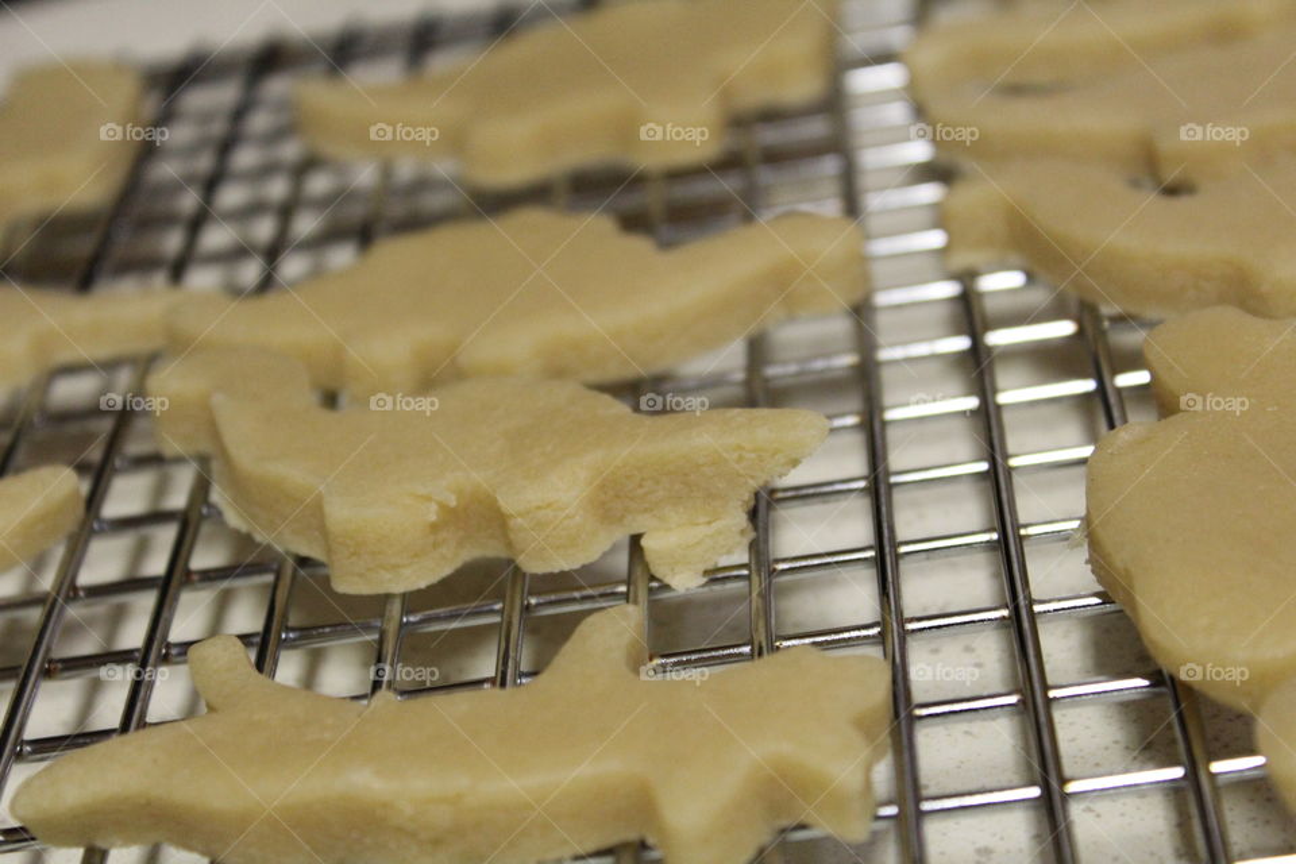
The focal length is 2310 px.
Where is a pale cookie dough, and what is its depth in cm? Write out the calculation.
Location: (537, 300)
Opposite edges: (176, 338), (867, 273)
Span in pixels = √((867 - 176)² + (338 - 273)²) = 694 px
Real span ≈ 10.0 cm
Depth = focal length × real span / span in pixels = 2310 × 10.0 / 694 = 33.3 cm
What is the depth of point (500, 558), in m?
0.31
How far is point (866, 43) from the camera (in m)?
0.39
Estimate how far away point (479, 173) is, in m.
0.37
